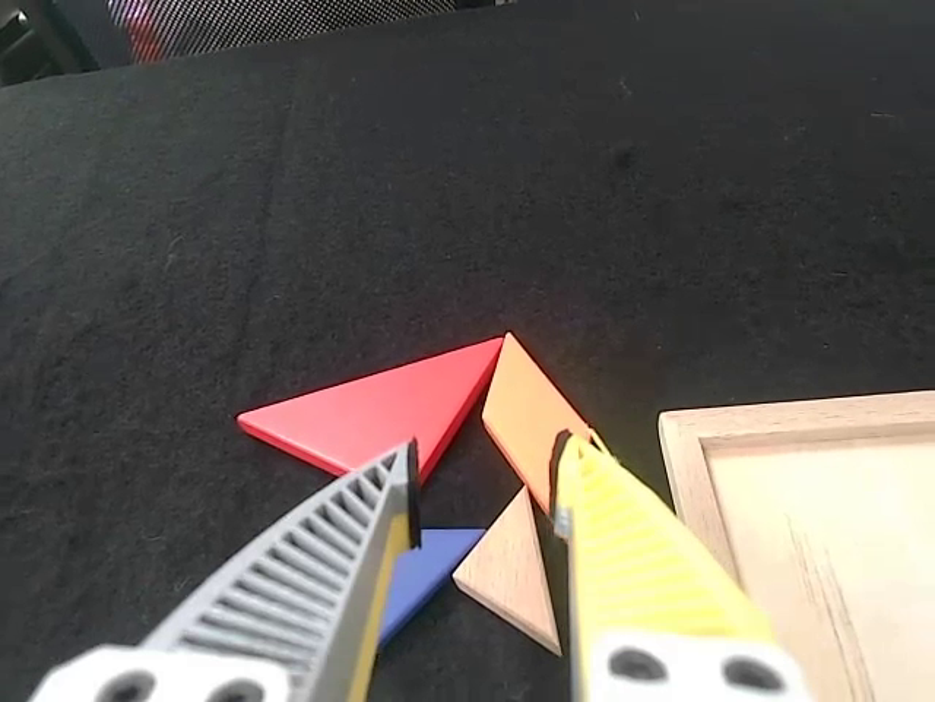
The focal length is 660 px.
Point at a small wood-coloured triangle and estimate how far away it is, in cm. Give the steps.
Position in the image: (512, 575)
Edge pixels: (458, 587), (544, 570)
Span in the image = sqrt((544 - 458)**2 + (587 - 570)**2) = 88 px
Real span ~ 2.4 cm
Distance = focal length * real span / span in the image = 660 * 2.4 / 88 = 18.0 cm
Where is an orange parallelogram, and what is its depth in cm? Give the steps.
Position in the image: (529, 417)
Edge pixels: (500, 449), (562, 396)
Span in the image = sqrt((562 - 500)**2 + (449 - 396)**2) = 82 px
Real span ~ 2.6 cm
Distance = focal length * real span / span in the image = 660 * 2.6 / 82 = 20.9 cm
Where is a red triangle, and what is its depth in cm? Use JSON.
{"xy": [373, 417], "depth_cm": 21.0}
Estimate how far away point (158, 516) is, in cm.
20.6
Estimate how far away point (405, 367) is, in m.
0.220
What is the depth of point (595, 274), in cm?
24.7
